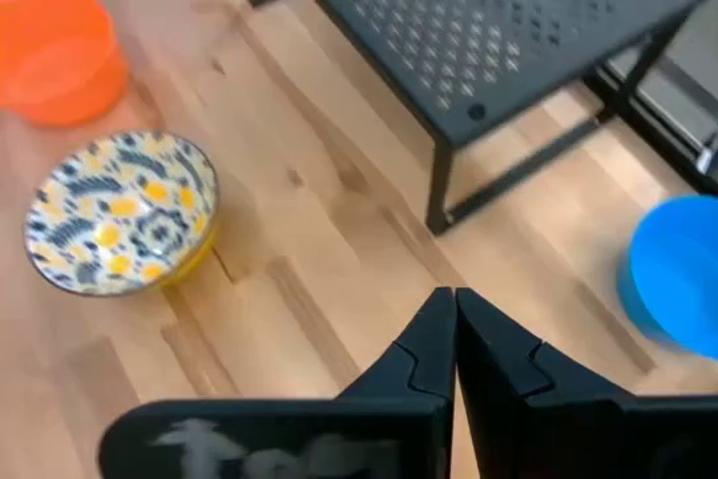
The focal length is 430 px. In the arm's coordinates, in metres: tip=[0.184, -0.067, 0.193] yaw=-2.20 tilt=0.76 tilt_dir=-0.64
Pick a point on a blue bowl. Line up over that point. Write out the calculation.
Blue bowl: pixel (712, 297)
Where the gripper would land: (434, 379)
Gap right in the image ≈ 0.219 m
Gap up in the image ≈ 0.061 m
Image right, in the arm's axes = (cos(yaw), sin(yaw)) = (cos(-2.20), sin(-2.20)) = (-0.589, -0.808)
Image up, in the arm's axes = (-sin(yaw), cos(yaw)) = (0.808, -0.589)
Move = gap right * image right + gap up * image up = 0.219 * (-0.589, -0.808) + 0.061 * (0.808, -0.589) = (-0.080, -0.213) m
Goal = tip + move = (0.184, -0.067) + (-0.080, -0.213) = (0.104, -0.280) m
Length of the move = sqrt((-0.080)^2 + (-0.213)^2) = 0.228 m
Already lined up (within 0.02 m)? 0.228 >= 0.02, so no
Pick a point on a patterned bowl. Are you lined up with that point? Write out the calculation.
Patterned bowl: pixel (121, 221)
Where the gripper would land: (434, 379)
Gap right in the image ≈ -0.233 m
Gap up in the image ≈ 0.110 m
Image right, in the arm's axes = (cos(yaw), sin(yaw)) = (cos(-2.20), sin(-2.20)) = (-0.589, -0.808)
Image up, in the arm's axes = (-sin(yaw), cos(yaw)) = (0.808, -0.589)
Move = gap right * image right + gap up * image up = -0.233 * (-0.589, -0.808) + 0.110 * (0.808, -0.589) = (0.226, 0.123) m
Goal = tip + move = (0.184, -0.067) + (0.226, 0.123) = (0.410, 0.056) m
Length of the move = sqrt(0.226^2 + 0.123^2) = 0.257 m
Lined up (within 0.02 m)? 0.257 >= 0.02, so no
